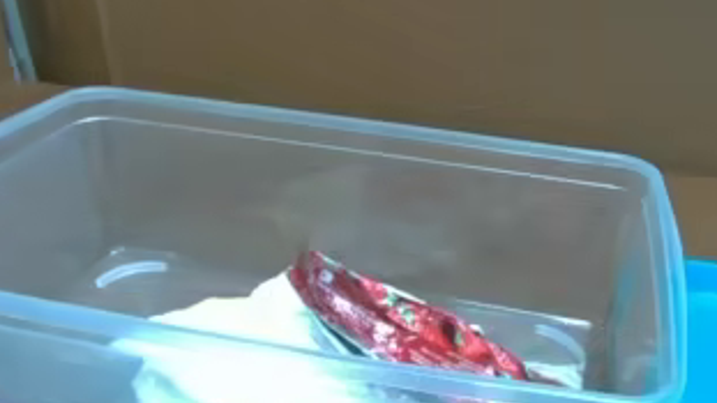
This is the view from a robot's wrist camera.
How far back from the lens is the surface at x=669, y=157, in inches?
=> In camera coordinates, the surface at x=669, y=157 has a depth of 22.6 inches.
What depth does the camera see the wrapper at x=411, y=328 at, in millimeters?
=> The distance from the camera to the wrapper at x=411, y=328 is 320 millimeters.
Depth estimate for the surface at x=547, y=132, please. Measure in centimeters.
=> In camera coordinates, the surface at x=547, y=132 has a depth of 60.2 centimeters.
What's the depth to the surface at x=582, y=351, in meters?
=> The camera is separated from the surface at x=582, y=351 by 0.379 meters.
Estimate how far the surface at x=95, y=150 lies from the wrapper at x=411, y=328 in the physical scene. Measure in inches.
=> The actual distance between the wrapper at x=411, y=328 and the surface at x=95, y=150 is close to 8.7 inches.
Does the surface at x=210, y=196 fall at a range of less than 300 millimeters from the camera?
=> no
